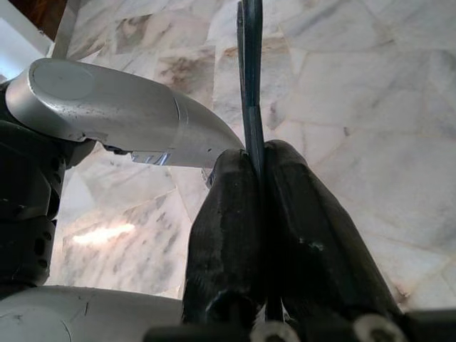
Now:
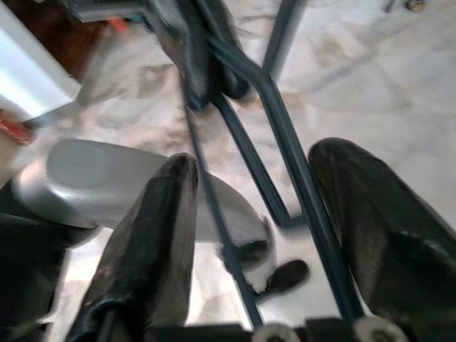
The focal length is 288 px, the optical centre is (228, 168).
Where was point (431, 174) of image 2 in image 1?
[411, 109]
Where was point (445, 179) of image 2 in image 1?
[424, 113]
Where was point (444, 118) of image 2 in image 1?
[426, 53]
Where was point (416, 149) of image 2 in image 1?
[397, 85]
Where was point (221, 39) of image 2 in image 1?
moved
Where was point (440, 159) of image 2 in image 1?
[420, 94]
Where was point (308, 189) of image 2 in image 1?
on the gripper
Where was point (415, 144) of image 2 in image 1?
[396, 81]
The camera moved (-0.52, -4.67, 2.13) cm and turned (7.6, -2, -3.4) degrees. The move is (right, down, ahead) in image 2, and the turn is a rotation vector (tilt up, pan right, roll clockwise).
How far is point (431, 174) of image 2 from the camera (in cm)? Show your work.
Same point in image 1: (411, 109)
Lens distortion: small
Corrected for the turn = (411, 109) rotated by (-7.6, 2, 3.4) degrees = (424, 158)
Parallax in y = 158 − 174 = -16 px
Pixels from centre = 158 − 168 = -10 px
Depth = (focal length × move down − pixels from centre × move ahead) / parallax = (288 × (-4.67) − (-10) × 2.13) / (-16) = (-1344.96 − (-21.3)) / (-16) = -1323.66 / (-16) = 82.7 cm
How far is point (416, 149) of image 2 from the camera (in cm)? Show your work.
Same point in image 1: (397, 85)
Lens distortion: small
Corrected for the turn = (397, 85) rotated by (-7.6, 2, 3.4) degrees = (410, 134)
Parallax in y = 134 − 149 = -15 px
Pixels from centre = 134 − 168 = -34 px
Depth = (focal length × move down − pixels from centre × move ahead) / parallax = (288 × (-4.67) − (-34) × 2.13) / (-15) = (-1344.96 − (-72.42)) / (-15) = -1272.54 / (-15) = 84.8 cm
